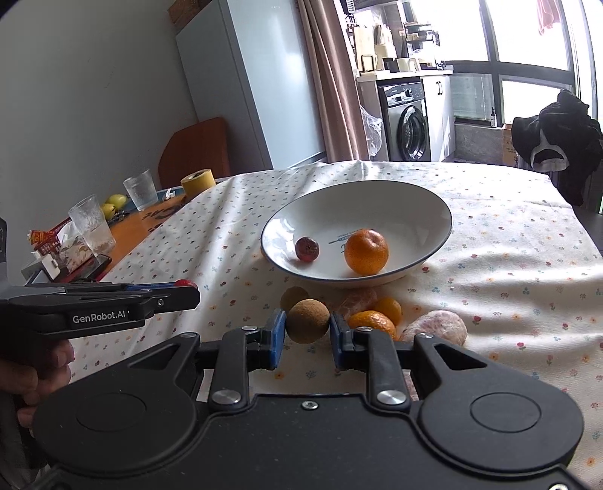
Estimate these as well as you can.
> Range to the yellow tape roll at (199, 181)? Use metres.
0.615
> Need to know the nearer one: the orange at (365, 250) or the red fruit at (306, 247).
orange
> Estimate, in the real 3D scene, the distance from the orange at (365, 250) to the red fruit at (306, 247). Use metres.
0.071
